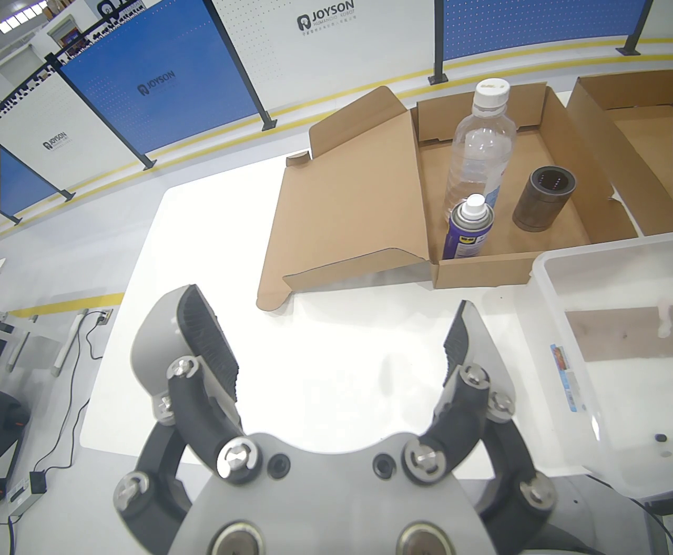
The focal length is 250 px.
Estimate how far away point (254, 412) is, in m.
0.34
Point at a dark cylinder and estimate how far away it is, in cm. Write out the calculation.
Position in the image: (550, 185)
Opposite edges: (524, 187), (560, 209)
Size in the image = sqrt((560 - 524)**2 + (209 - 187)**2) = 42 px
Actual size ~ 5.1 cm
Depth = focal length * actual size / size in the image = 250 * 5.1 / 42 = 30.4 cm
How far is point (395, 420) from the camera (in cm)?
28.6
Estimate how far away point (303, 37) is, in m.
1.73
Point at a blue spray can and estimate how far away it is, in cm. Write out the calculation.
Position in the image: (470, 222)
Opposite edges: (449, 224), (488, 231)
Size in the image = sqrt((488 - 449)**2 + (231 - 224)**2) = 40 px
Actual size ~ 4.0 cm
Depth = focal length * actual size / size in the image = 250 * 4.0 / 40 = 25.0 cm
